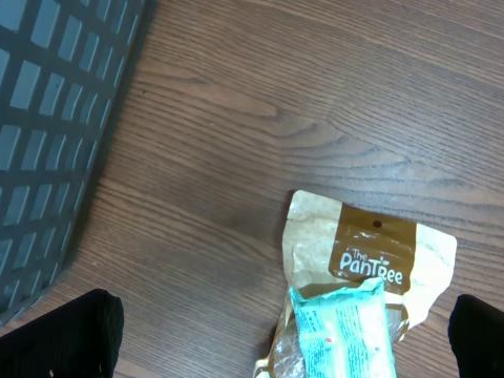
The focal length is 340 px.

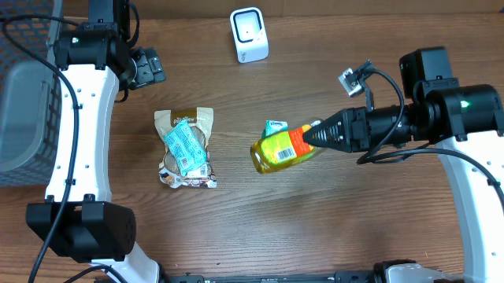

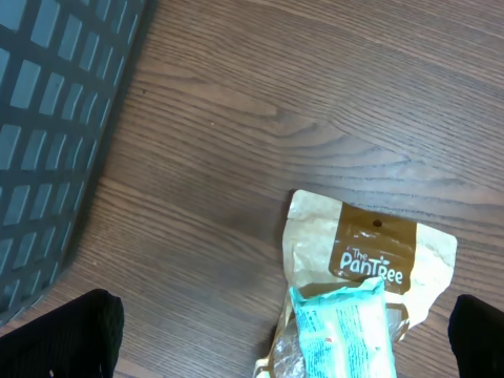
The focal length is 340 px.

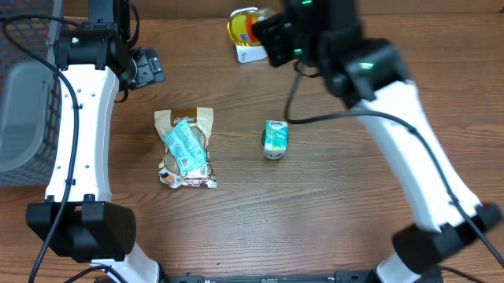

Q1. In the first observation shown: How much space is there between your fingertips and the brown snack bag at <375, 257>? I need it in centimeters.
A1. It measures 20.4 cm.

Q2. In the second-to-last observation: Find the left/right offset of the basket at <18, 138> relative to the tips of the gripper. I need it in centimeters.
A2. 14.2 cm left, approximately.

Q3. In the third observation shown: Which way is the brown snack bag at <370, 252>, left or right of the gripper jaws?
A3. Right, no doubt.

